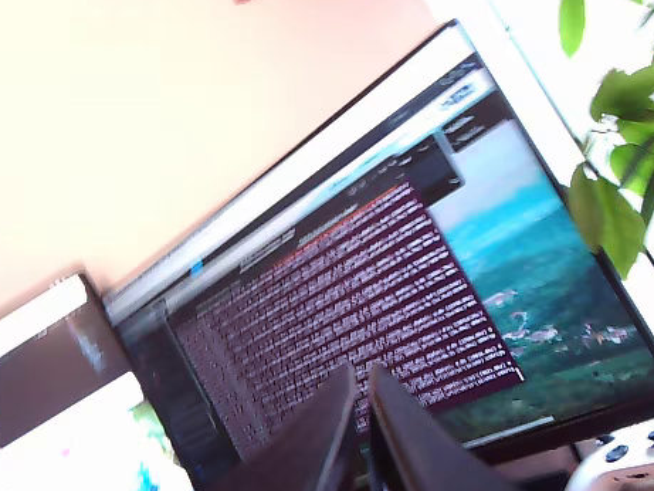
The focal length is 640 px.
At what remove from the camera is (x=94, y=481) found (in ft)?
2.637

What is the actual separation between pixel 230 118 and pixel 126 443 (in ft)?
1.333

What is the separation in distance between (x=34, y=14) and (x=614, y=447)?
74.9 cm

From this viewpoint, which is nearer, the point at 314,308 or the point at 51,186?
the point at 314,308

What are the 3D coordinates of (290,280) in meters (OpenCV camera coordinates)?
(-0.035, 0.033, 0.620)

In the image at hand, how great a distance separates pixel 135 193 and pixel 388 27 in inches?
13.40

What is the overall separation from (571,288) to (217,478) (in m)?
0.466

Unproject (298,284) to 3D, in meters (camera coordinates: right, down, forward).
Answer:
(-0.027, 0.037, 0.615)

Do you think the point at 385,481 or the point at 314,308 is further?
the point at 314,308

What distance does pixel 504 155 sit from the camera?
484mm

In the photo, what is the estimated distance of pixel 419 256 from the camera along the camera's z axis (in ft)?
1.765

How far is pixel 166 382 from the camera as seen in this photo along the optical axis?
2.457 ft

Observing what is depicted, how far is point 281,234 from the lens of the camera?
2.023 feet

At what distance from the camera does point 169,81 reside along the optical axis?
704 millimetres

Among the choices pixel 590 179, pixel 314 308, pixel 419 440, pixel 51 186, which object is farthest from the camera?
pixel 51 186

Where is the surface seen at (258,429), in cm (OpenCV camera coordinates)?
(-7.1, 19.4, 68.5)

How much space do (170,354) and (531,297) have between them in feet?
1.377

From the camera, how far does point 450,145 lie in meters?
0.508

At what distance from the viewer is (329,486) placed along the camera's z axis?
0.093 m

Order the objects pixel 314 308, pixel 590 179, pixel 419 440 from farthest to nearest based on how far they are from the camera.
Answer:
pixel 314 308
pixel 590 179
pixel 419 440

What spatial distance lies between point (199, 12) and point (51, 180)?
27.1cm

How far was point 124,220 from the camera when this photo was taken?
755mm

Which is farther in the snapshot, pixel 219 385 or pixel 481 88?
pixel 219 385
